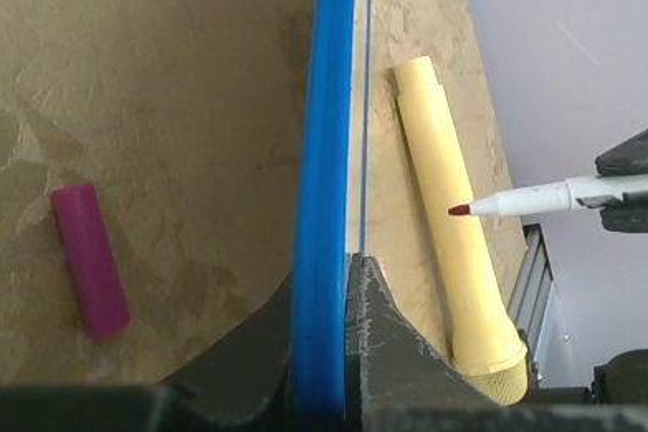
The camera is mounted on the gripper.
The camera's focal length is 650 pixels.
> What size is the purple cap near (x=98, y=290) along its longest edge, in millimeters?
41 millimeters
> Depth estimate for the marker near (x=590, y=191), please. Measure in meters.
0.187 meters
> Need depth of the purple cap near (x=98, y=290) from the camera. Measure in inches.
6.9 inches
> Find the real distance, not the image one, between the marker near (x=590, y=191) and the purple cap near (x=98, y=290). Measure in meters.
0.141 meters
